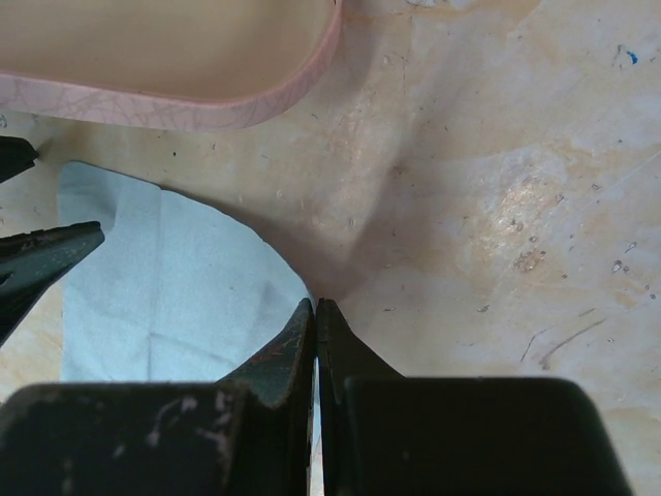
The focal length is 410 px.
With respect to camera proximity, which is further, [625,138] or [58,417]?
[625,138]

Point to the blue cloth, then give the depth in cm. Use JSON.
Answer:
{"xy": [165, 279], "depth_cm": 17.0}

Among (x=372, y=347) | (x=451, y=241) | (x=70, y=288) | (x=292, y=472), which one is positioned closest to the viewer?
(x=292, y=472)

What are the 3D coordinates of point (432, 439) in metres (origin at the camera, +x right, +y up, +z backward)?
(0.008, -0.015, -0.031)

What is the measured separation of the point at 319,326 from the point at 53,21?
0.127 meters

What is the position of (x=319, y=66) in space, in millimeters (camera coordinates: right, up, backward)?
(-2, 42, -92)

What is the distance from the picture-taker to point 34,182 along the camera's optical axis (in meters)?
0.170

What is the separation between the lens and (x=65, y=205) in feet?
0.558

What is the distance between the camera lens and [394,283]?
14.7cm

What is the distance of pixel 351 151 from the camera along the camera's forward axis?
0.134 m

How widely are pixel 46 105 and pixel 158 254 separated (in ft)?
0.254

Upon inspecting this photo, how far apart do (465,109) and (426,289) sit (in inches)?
2.42

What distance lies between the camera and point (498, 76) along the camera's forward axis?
0.116 meters

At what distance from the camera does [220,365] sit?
0.583ft

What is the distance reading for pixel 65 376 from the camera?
20.8 cm

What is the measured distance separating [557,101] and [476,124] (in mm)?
22

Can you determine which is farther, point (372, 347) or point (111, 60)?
point (372, 347)

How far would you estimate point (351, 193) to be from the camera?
5.47 inches
